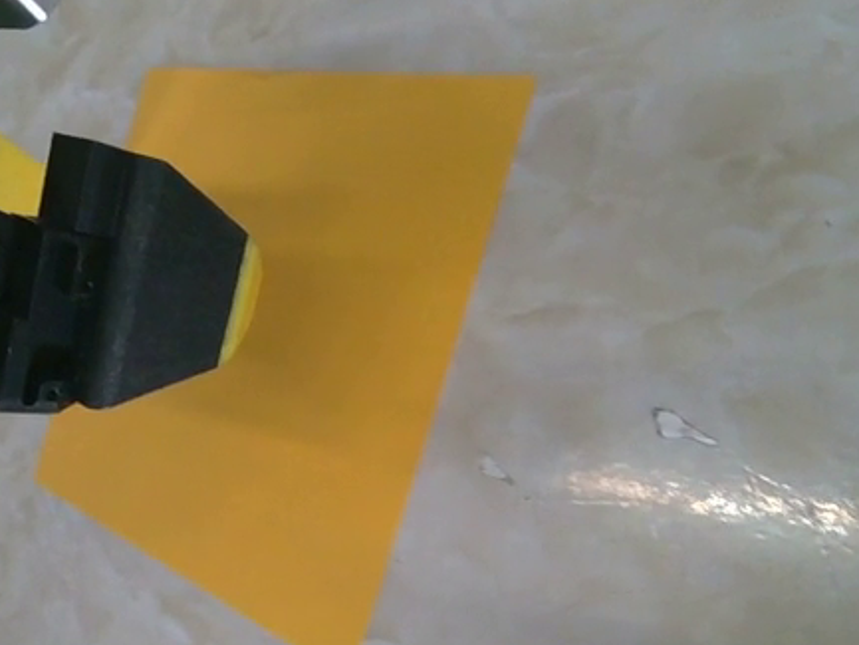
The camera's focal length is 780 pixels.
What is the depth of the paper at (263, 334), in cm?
28.8
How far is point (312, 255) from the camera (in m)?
0.280
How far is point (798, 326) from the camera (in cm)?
18.5
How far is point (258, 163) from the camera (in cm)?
30.1
